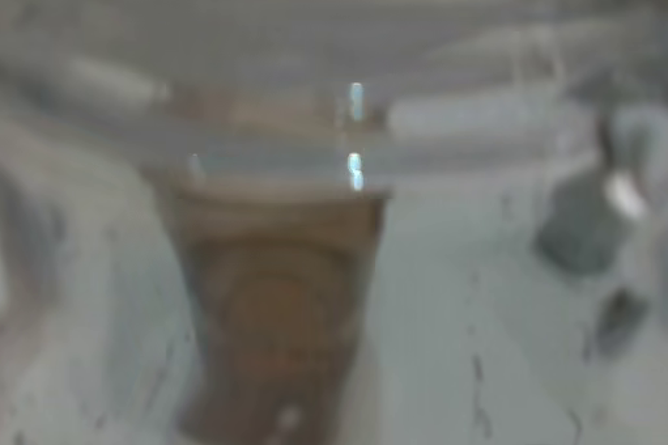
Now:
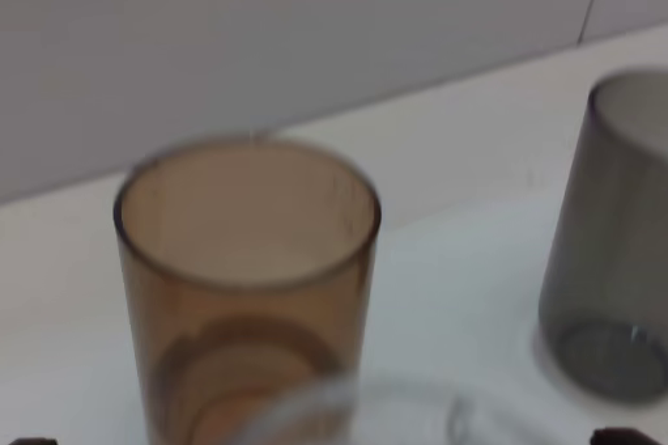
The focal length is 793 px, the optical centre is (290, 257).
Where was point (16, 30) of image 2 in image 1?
out of view
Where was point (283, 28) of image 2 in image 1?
out of view
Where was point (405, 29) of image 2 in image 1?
out of view
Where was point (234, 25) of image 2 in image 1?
out of view
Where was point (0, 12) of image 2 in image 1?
out of view
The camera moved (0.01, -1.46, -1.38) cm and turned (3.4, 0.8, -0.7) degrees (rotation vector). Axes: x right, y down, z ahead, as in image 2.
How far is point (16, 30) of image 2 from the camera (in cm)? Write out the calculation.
In image 1: out of view, so can't triangulate
Depth by eye ≈ 33.7 cm
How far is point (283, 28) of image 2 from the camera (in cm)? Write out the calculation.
In image 1: out of view, so can't triangulate
Depth by eye ≈ 41.2 cm
